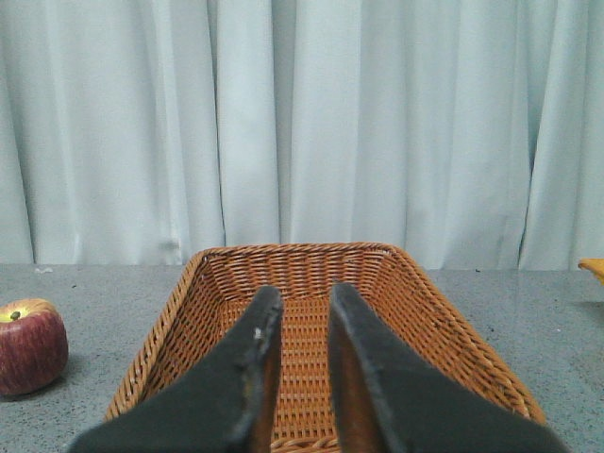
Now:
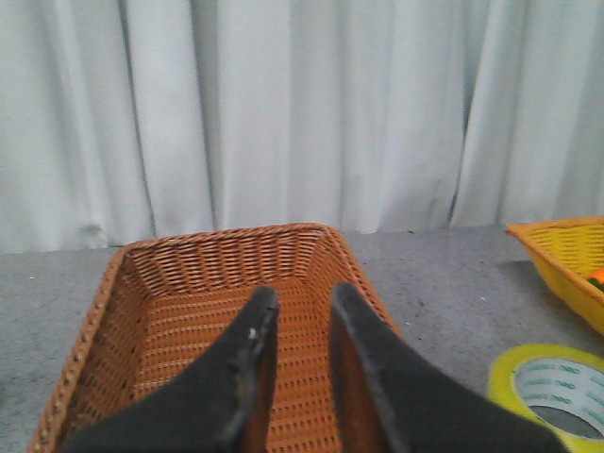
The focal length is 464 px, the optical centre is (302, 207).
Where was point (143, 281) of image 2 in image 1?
[217, 285]
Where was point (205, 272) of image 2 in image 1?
[273, 282]
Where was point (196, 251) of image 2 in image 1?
[266, 261]
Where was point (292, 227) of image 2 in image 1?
[357, 245]
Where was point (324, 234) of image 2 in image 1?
[390, 253]
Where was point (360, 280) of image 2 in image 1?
[429, 288]
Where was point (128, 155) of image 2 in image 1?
[211, 176]
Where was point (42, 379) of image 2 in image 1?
[122, 359]
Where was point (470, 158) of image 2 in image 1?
[540, 196]
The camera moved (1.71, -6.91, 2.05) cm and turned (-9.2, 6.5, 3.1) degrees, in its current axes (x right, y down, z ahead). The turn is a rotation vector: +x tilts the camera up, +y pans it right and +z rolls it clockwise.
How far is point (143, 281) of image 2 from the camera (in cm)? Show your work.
Same point in image 1: (217, 285)
Lens distortion: small
Corrected for the turn = (217, 285) rotated by (9.2, -6.5, -3.1) degrees = (165, 217)
Disparity in y = 217 - 281 = -64 px
Pixels from centre = 217 - 207 = 10 px
Depth = (focal length * move down - pixels from centre * move ahead) / disparity = (464 * (-6.91) - 10 * 2.05) / (-64) = (-3206.24 - 20.5) / (-64) = -3226.74 / (-64) = 50.4 cm
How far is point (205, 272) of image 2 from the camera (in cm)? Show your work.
Same point in image 1: (273, 282)
Lens distortion: small
Corrected for the turn = (273, 282) rotated by (9.2, -6.5, -3.1) degrees = (222, 210)
Disparity in y = 210 - 272 = -62 px
Pixels from centre = 210 - 207 = 3 px
Depth = (focal length * move down - pixels from centre * move ahead) / disparity = (464 * (-6.91) - 3 * 2.05) / (-62) = (-3206.24 - 6.15) / (-62) = -3212.39 / (-62) = 51.8 cm
